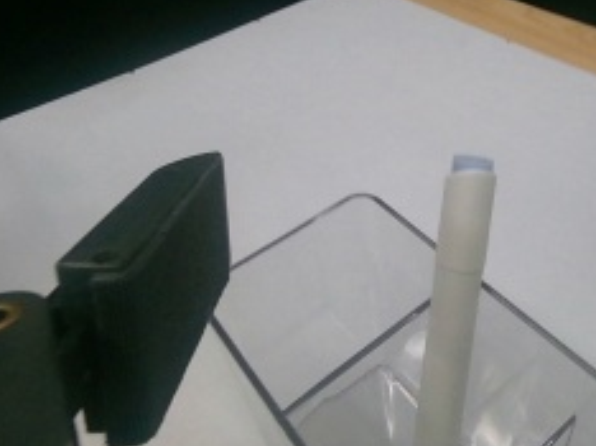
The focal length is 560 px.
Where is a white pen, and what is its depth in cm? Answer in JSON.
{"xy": [457, 291], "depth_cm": 14.0}
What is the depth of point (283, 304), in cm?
17.1
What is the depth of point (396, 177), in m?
0.340
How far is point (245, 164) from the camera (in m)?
0.362
